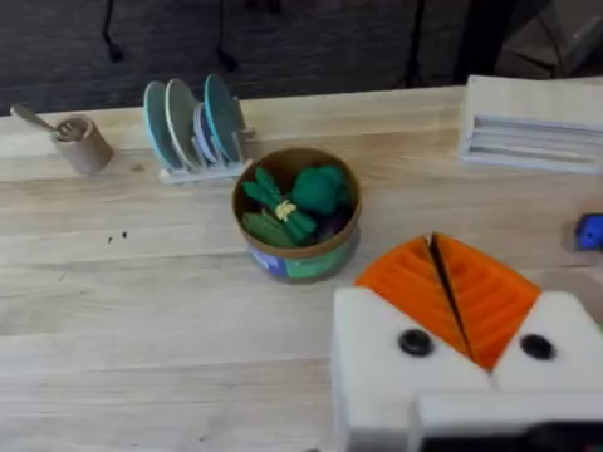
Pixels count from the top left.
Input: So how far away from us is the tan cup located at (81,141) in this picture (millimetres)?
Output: 620 millimetres
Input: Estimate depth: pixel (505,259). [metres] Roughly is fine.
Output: 0.53 metres
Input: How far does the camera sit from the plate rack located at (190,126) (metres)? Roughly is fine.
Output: 0.59 metres
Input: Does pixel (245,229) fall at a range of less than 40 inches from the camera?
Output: yes
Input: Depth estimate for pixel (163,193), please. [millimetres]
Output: 634 millimetres
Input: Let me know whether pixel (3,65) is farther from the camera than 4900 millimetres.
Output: no
